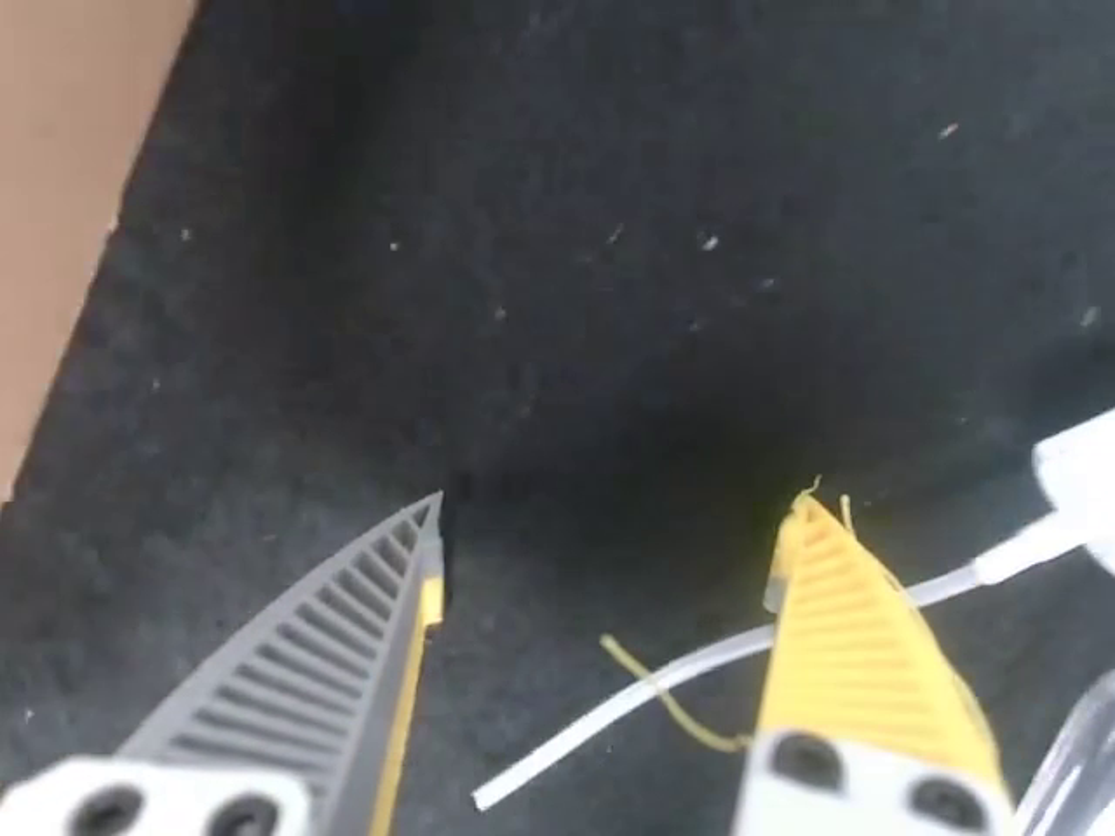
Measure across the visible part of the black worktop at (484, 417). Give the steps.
Actual size ≈ 16.6 cm
Endpoints: (44, 417), (1093, 417)
Apparent size = 1093 - 44 = 1049 px
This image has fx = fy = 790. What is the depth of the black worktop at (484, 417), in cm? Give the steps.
Depth = focal length * actual size / apparent size = 790 * 16.6 / 1049 = 12.5 cm
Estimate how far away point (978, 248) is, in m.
0.116
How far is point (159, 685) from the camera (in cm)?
14.2
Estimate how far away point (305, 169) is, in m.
0.117
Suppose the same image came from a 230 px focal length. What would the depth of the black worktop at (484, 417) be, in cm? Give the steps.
Depth = focal length * actual size / apparent size = 230 * 16.6 / 1049 = 3.6 cm
